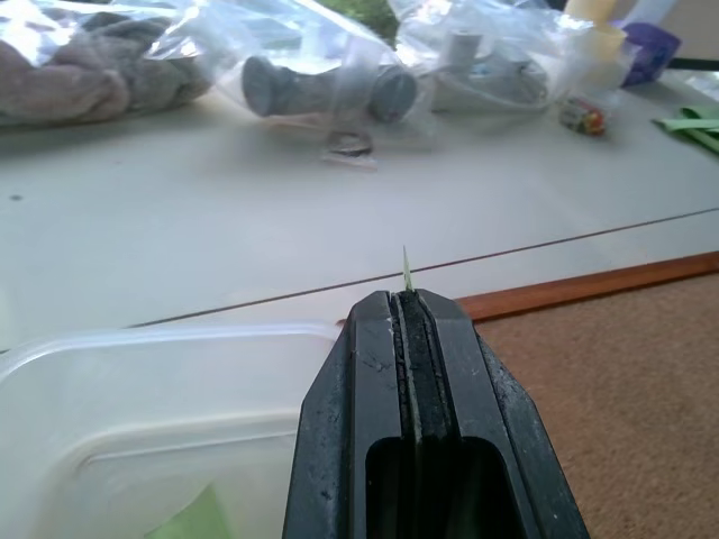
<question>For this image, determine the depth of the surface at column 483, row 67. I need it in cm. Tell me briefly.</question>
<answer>Roughly 43.9 centimetres.</answer>
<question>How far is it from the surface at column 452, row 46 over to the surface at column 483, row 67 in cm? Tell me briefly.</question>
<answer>I'd say 5.2 centimetres.</answer>
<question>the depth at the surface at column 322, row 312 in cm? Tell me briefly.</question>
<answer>It's 25.7 centimetres away.</answer>
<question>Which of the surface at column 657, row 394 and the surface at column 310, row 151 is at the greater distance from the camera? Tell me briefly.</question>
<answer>The surface at column 310, row 151 lies farther out.</answer>
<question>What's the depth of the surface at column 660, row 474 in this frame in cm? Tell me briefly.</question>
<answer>Roughly 21.9 centimetres.</answer>
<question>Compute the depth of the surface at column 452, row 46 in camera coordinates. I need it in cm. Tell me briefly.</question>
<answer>The depth is 40.4 centimetres.</answer>
